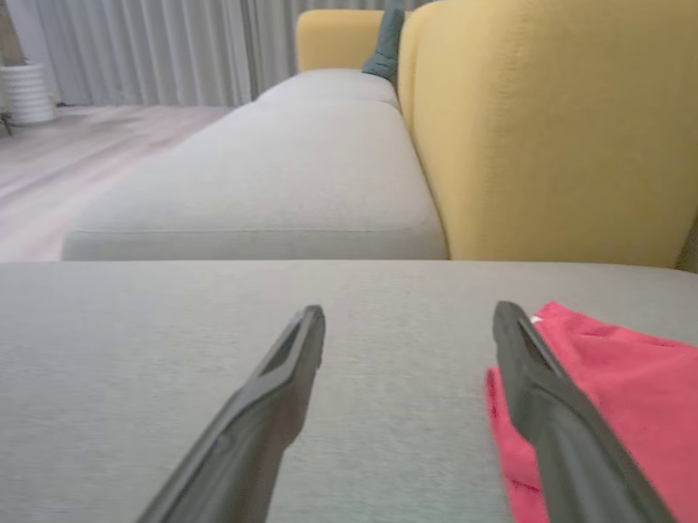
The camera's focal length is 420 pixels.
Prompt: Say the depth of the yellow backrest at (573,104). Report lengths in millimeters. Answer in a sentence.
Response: The yellow backrest at (573,104) appears at a camera distance of 441 millimeters.

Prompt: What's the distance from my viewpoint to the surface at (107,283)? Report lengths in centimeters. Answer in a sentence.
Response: From where the picture was taken, the surface at (107,283) is about 40.6 centimeters away.

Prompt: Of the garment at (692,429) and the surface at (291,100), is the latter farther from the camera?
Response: Yes.

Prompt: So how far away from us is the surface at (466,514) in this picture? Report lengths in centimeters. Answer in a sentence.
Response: Along the camera's viewing axis, the surface at (466,514) is 18.6 centimeters out.

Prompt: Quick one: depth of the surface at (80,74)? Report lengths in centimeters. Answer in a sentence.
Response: From where the picture was taken, the surface at (80,74) is about 371.5 centimeters away.

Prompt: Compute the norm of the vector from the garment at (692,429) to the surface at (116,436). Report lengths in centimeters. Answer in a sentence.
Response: From the garment at (692,429) to the surface at (116,436) it is 29.8 centimeters.

